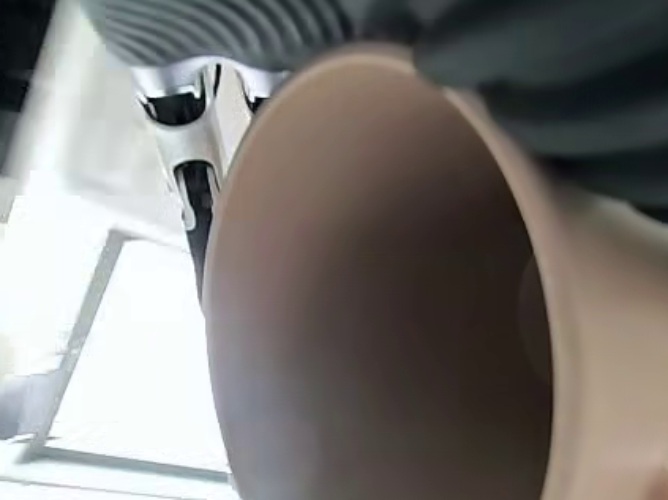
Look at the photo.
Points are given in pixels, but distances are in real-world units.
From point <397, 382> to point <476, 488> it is 1.6 inches.
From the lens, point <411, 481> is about 5.2 inches away.
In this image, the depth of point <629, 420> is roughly 2.7 inches.
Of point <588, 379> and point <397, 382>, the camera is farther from point <397, 382>.
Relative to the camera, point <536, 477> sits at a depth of 5.1 inches.
